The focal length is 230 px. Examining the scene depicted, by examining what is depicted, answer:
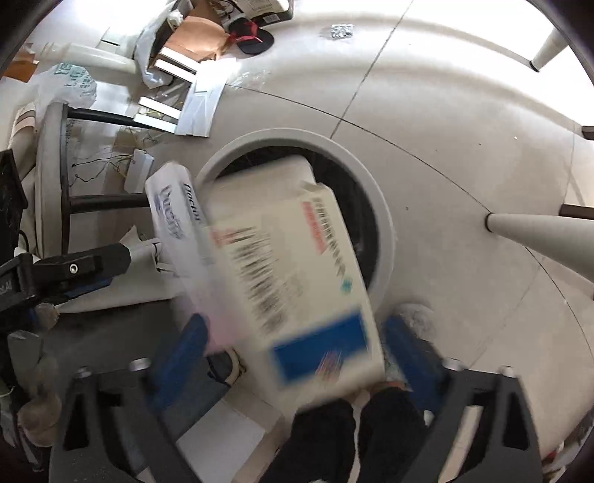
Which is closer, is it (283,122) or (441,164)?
(441,164)

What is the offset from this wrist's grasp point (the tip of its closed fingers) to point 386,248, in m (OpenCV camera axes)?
(0.080, -0.041, 0.067)

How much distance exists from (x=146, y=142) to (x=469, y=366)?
3.709 feet

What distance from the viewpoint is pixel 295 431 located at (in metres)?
0.363

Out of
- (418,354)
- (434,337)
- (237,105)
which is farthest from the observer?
(237,105)

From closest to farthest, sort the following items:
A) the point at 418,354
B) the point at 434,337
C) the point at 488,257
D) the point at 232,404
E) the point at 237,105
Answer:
the point at 418,354 → the point at 488,257 → the point at 434,337 → the point at 237,105 → the point at 232,404

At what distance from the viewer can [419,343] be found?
3.27 inches

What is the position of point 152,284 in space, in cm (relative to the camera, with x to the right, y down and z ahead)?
(-36.8, 7.7, 52.0)

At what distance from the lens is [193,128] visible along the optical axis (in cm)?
51.2

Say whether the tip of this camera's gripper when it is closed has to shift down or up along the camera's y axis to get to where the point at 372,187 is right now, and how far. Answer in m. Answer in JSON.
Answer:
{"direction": "up", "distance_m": 0.094}

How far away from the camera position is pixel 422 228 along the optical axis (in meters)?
0.394

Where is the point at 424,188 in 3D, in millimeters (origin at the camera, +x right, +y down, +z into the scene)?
(246, -123, 380)

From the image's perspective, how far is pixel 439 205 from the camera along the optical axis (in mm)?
374

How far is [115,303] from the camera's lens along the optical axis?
418 mm

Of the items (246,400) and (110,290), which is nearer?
(110,290)

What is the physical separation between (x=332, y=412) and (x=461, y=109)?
0.680 metres

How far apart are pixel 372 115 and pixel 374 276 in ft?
1.175

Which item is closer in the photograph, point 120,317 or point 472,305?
point 472,305

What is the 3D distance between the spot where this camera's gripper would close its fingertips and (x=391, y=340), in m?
0.055

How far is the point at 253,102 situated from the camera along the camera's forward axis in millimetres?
467

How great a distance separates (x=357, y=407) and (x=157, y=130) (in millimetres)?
982

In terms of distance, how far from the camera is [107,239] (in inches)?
28.73

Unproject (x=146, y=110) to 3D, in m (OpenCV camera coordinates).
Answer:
(-0.389, -0.375, 0.431)

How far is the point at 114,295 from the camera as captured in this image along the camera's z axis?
16.30 inches

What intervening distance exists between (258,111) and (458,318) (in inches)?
25.22

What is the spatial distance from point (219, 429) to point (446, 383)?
25.87 inches

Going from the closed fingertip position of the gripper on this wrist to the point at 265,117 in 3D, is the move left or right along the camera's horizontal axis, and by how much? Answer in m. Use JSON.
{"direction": "left", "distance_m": 0.068}
